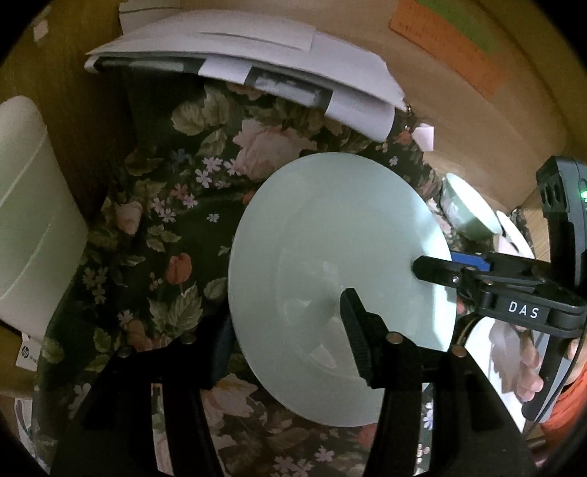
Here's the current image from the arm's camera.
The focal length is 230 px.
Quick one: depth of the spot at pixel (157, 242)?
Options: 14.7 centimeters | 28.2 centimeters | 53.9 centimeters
14.7 centimeters
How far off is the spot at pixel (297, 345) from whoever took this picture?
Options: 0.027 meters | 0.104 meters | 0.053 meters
0.104 meters
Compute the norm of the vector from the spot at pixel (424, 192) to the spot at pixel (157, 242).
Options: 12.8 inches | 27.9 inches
12.8 inches
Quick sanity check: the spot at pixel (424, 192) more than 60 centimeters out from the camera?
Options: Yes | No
No
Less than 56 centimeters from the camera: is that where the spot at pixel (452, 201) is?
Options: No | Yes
Yes
